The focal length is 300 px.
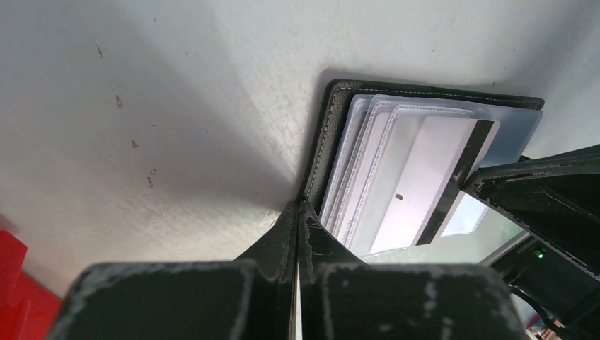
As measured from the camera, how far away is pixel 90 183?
0.103 m

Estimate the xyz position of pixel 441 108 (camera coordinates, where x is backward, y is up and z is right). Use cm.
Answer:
(-14.2, 3.0, 6.6)

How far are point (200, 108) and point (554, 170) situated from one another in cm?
17.2

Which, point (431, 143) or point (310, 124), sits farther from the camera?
point (431, 143)

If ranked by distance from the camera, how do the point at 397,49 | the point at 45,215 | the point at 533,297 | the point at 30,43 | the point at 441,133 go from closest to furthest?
the point at 30,43 < the point at 45,215 < the point at 397,49 < the point at 441,133 < the point at 533,297

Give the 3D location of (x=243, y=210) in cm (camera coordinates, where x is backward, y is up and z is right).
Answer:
(-13.9, -1.8, -2.7)

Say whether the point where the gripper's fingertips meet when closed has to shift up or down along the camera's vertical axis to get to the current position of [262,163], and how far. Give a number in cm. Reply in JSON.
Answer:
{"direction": "up", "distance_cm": 2.1}

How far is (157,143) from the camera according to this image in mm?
105

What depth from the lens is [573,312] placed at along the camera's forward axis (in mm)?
298

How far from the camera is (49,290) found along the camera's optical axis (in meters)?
0.118

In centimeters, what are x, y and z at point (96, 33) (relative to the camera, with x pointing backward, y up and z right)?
(-8.2, 3.7, -5.6)

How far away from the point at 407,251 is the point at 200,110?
189mm

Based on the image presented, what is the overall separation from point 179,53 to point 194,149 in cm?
3.4

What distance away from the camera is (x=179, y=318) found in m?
0.030

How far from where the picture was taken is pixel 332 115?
4.90 inches

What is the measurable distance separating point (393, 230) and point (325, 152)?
2.95 inches

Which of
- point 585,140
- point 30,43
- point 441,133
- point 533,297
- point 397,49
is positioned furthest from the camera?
point 533,297

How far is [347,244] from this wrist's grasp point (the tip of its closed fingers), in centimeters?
3.8

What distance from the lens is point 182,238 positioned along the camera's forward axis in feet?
0.435

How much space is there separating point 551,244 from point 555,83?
0.105 m

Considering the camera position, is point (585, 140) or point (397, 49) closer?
point (397, 49)

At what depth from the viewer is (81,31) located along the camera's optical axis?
8.0cm

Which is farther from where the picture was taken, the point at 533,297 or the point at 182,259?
the point at 533,297

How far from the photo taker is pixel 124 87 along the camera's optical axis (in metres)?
0.092

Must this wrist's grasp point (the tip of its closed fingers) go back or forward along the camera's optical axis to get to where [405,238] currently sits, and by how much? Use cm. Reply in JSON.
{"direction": "forward", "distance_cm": 3.6}

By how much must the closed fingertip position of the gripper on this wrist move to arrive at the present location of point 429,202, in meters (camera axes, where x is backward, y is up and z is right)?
(-0.027, -0.001, 0.076)
